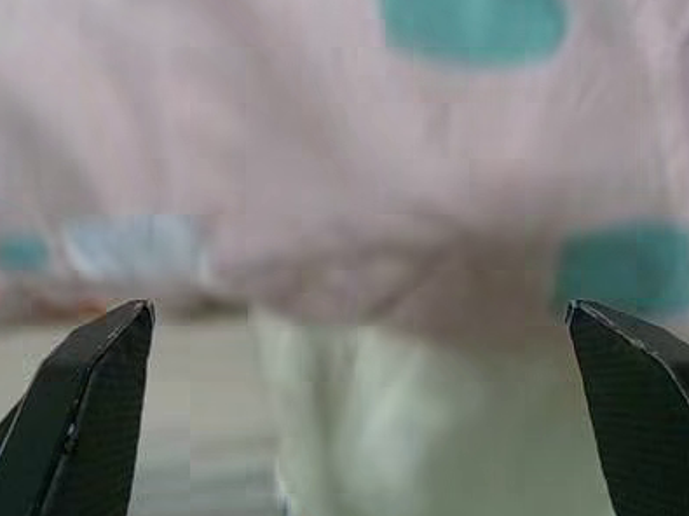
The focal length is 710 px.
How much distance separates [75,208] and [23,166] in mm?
17

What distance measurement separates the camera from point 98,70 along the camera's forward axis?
16.6 centimetres

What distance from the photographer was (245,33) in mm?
157

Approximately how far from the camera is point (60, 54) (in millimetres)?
166

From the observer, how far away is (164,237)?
18.4 centimetres

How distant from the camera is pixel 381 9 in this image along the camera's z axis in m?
0.153

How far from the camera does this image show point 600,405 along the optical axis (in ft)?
0.356

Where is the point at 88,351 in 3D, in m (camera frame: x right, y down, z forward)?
(-0.032, 0.012, 0.088)

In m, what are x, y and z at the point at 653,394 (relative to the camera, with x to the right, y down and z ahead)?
(0.039, 0.017, 0.092)

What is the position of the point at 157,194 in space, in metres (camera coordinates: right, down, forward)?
(-0.048, -0.016, 0.178)

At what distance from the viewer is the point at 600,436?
10.8 cm

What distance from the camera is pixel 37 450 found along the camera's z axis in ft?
0.239

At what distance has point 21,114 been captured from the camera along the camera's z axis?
0.173 m
